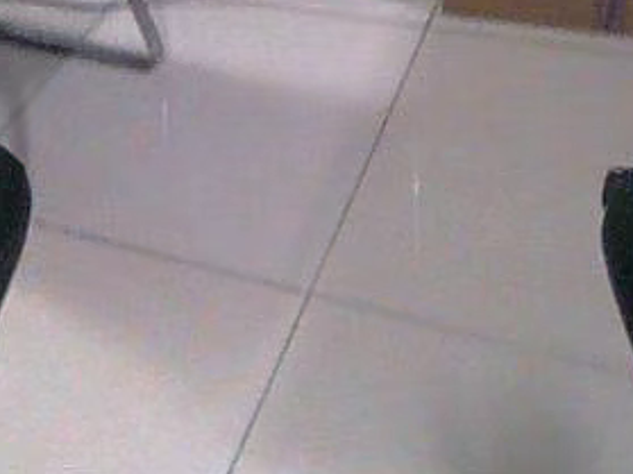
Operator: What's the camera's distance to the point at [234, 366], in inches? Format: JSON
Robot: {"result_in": 40.2}
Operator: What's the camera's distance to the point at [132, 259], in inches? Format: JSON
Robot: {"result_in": 44.1}
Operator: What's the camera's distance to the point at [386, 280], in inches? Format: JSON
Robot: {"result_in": 42.1}
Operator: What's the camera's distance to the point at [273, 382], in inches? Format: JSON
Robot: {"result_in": 39.6}
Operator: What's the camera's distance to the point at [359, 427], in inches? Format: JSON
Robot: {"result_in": 38.0}
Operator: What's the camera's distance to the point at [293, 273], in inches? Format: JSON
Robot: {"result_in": 42.8}
